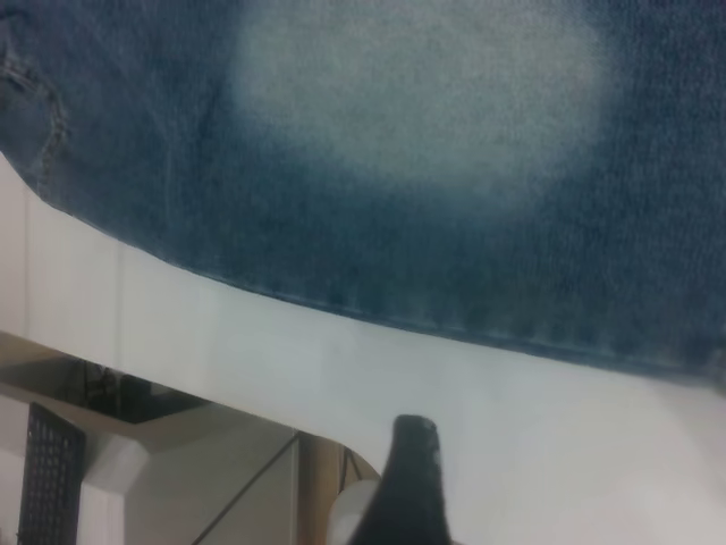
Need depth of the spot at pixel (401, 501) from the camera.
I'd say 95 millimeters.
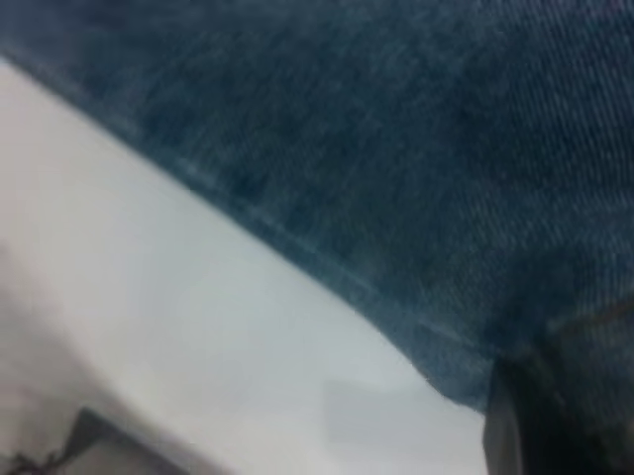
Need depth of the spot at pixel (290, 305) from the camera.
I'd say 148 millimeters.
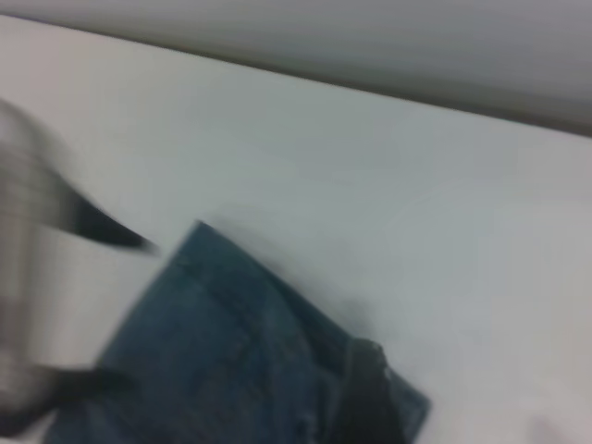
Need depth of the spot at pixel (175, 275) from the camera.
I'd say 492 millimeters.
